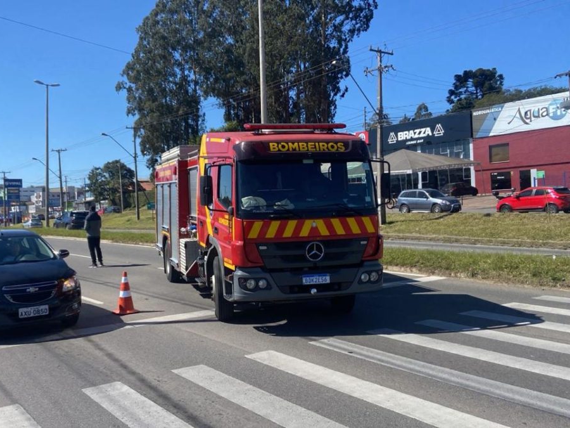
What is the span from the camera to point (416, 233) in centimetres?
2809

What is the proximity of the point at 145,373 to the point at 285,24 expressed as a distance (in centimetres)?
3654

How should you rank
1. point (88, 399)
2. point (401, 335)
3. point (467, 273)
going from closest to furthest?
point (88, 399), point (401, 335), point (467, 273)

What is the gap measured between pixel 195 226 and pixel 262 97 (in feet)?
37.9

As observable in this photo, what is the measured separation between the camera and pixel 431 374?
644cm

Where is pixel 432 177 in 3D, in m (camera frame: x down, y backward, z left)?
(-3.53, -59.06, -14.09)

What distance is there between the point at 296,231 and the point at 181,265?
4.23 m

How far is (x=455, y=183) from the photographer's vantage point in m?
55.6

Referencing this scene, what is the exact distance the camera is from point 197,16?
162 ft

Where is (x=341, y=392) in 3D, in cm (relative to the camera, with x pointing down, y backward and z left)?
(171, -588, -54)

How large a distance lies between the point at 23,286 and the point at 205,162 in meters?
3.45

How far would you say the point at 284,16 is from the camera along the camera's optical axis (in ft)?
131

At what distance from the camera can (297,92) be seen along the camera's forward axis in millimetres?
42989

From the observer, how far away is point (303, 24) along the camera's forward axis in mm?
40347

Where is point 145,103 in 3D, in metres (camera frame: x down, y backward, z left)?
(-9.28, -50.21, 11.69)

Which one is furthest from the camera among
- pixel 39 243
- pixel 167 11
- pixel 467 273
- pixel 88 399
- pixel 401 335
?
pixel 167 11

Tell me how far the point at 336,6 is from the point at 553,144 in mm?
23338

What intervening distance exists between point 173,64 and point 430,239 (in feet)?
104

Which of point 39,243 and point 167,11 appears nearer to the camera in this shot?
point 39,243

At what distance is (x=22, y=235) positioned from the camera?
10.00 m

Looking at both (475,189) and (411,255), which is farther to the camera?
(475,189)

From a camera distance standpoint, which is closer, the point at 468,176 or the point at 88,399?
the point at 88,399

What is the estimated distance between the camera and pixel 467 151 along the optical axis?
194 ft
